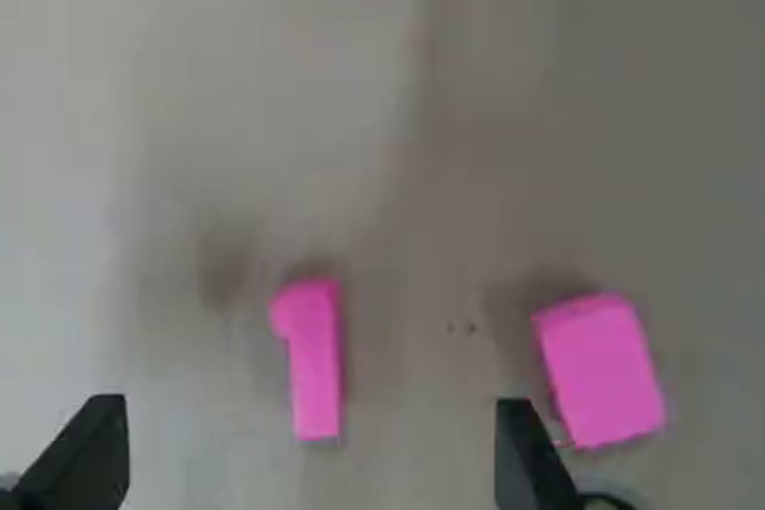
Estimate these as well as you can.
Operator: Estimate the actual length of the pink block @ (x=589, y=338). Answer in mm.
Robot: Best guess, 35mm.
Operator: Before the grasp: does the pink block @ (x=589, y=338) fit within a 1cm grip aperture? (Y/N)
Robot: N.
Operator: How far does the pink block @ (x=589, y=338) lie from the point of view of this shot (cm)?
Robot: Estimated at 17.2cm.
